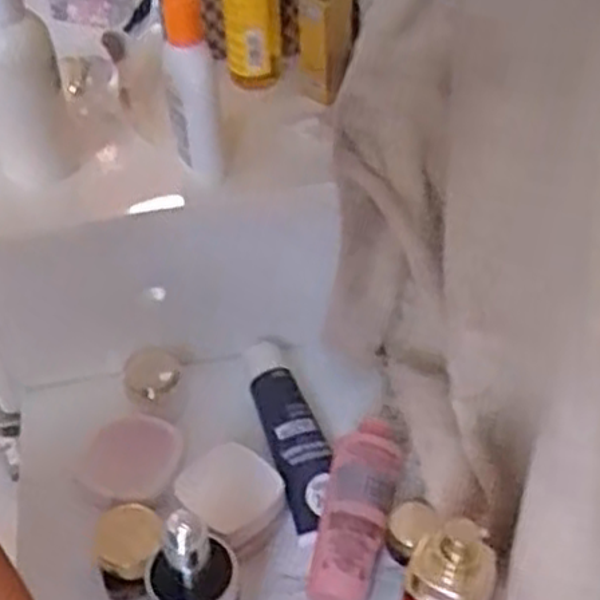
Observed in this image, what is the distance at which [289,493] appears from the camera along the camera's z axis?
59.0 cm

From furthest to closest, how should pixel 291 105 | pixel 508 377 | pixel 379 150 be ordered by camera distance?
pixel 291 105
pixel 379 150
pixel 508 377

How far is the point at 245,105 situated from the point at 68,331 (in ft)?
0.677

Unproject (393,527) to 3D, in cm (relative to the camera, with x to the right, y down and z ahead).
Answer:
(5.5, 13.5, 55.6)

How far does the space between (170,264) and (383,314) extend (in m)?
0.180

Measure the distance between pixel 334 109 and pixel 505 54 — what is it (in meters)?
0.217

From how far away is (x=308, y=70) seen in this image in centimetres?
66.5

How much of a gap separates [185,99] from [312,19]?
117 millimetres

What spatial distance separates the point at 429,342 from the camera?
0.642m

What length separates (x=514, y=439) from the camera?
51.5 centimetres

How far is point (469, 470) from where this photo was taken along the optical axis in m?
0.548

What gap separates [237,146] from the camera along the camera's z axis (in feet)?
2.195

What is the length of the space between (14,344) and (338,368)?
0.233m

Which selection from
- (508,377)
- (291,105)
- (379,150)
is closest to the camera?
(508,377)

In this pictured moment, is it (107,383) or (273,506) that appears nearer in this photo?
(273,506)

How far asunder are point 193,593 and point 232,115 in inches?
13.79

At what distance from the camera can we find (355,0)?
0.637 metres

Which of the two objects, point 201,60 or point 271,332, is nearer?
point 201,60

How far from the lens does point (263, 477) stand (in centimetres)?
57.3

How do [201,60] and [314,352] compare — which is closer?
[201,60]

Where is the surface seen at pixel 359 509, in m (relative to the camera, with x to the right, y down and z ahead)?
(0.035, 0.122, 0.545)

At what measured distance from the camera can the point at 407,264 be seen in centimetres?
61.4

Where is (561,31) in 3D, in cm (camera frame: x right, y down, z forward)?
(9.4, -9.7, 34.5)
